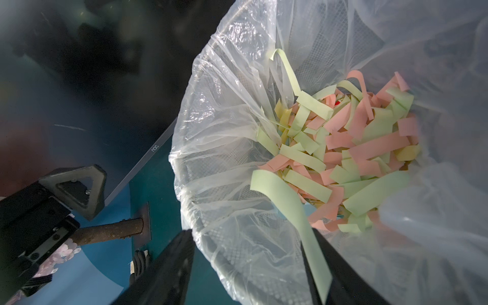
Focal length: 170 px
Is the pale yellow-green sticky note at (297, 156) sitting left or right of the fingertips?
right
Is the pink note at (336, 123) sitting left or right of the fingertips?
right
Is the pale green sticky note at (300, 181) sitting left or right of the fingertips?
right
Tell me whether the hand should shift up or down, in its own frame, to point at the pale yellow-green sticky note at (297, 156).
down
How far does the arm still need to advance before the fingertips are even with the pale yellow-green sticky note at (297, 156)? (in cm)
18
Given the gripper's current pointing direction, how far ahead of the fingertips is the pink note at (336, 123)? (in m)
0.18
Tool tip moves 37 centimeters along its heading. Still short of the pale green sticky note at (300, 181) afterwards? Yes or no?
no
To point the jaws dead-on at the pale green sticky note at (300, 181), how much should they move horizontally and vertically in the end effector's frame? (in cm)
right: 9 and down: 8
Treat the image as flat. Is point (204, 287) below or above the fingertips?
below
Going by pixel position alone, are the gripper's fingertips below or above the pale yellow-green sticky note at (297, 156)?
below
